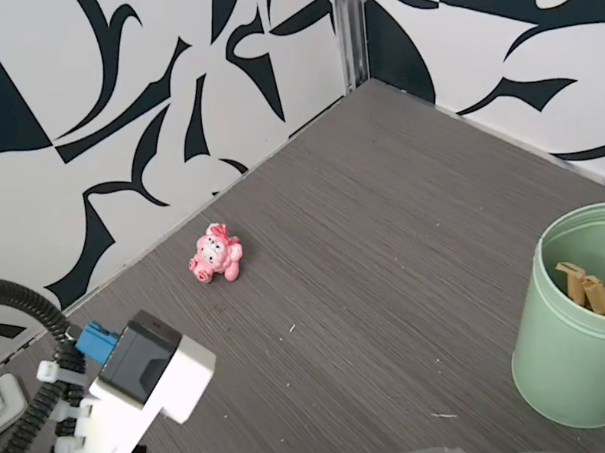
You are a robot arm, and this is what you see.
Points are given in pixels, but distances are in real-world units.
<question>distance the point at [169, 26] and the point at [116, 143]
Round it. Say it as you would aloud.</question>
<answer>Fifteen centimetres</answer>
<question>Distance of the point at [169, 26] from the lens? Round it. Say it as you would aloud.</question>
<answer>Sixty-eight centimetres</answer>
<question>Report the point-to-point distance between the point at [228, 144] and the point at [274, 406]. Round it. Say it as you would aloud.</question>
<answer>Forty-two centimetres</answer>
<question>What is the distance between the camera and the point at [339, 9]? Round it. Say it as you would aloud.</question>
<answer>Eighty-three centimetres</answer>
